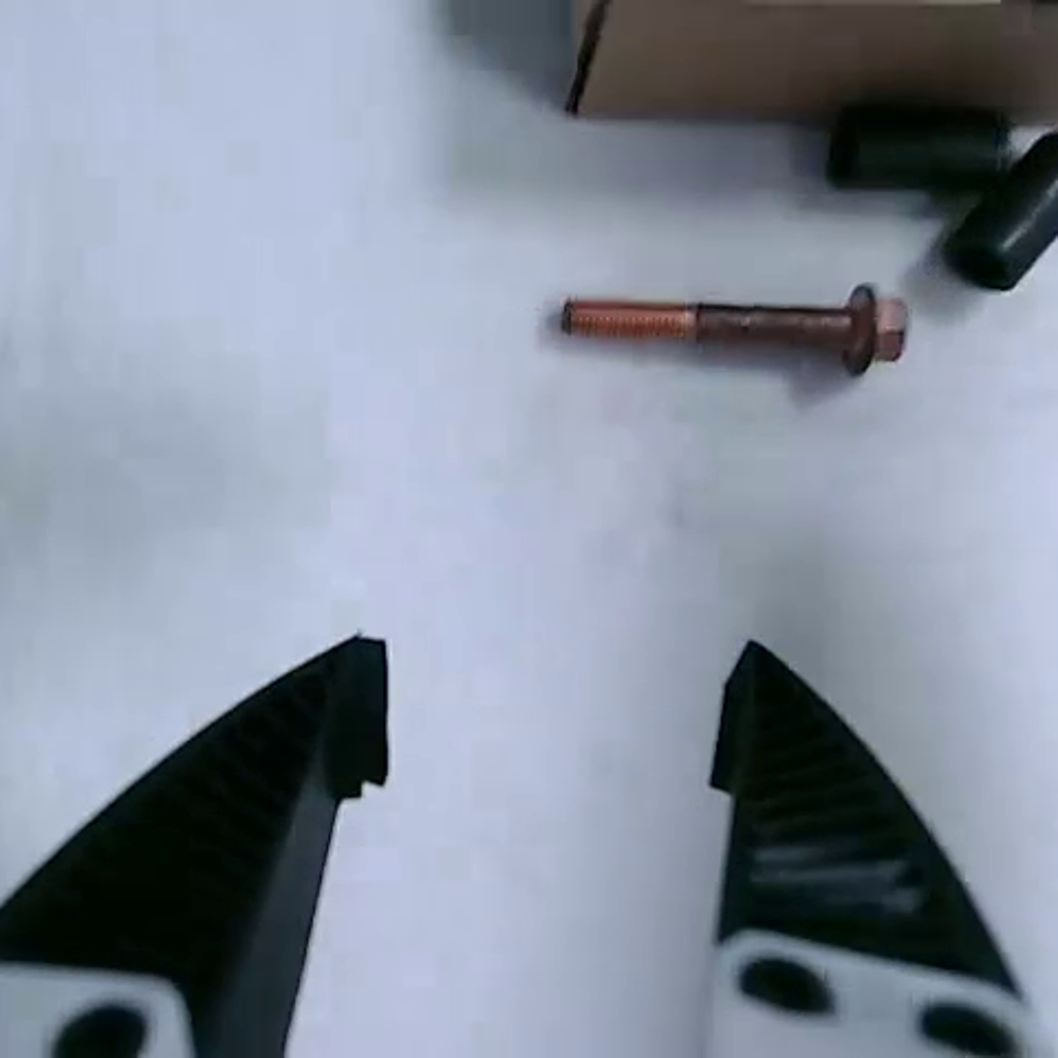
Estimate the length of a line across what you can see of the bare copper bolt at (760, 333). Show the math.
Actual span ≈ 6.0 cm
Endpoints: (628, 340), (907, 327)
Apparent span = √((907 − 628)² + (340 − 327)²) = 279 px
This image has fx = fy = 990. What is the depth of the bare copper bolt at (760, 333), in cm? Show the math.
Distance from the camera = focal length × actual span / apparent span = 990 × 6.0 / 279 = 21.3 cm
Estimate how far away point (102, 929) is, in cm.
8.4
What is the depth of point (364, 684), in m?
0.122
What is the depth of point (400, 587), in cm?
23.2
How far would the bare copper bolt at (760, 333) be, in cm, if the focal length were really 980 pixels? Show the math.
Distance from the camera = focal length × actual span / apparent span = 980 × 6.0 / 279 = 21.1 cm
